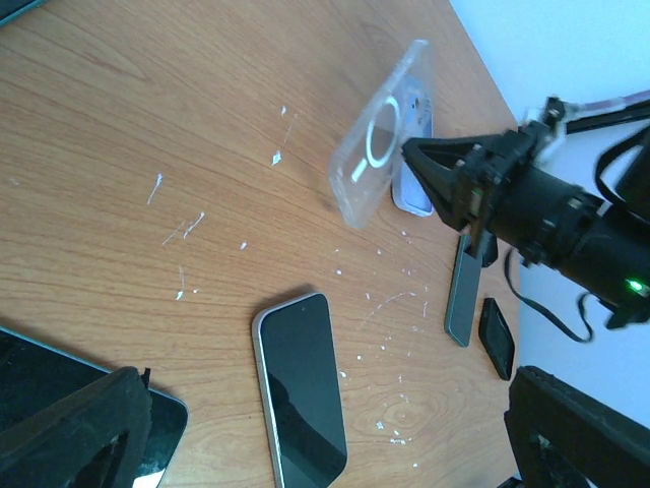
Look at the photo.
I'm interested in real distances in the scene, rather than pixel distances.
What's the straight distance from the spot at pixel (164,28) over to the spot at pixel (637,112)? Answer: 0.892m.
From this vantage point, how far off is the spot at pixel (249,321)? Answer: 0.257m.
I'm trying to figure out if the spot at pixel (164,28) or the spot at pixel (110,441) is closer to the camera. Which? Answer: The spot at pixel (110,441).
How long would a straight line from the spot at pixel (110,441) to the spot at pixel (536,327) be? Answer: 0.866m.
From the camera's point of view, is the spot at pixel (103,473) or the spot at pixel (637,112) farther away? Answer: The spot at pixel (637,112).
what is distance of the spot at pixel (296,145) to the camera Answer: 0.302m.
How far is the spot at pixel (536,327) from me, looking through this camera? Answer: 0.793m.
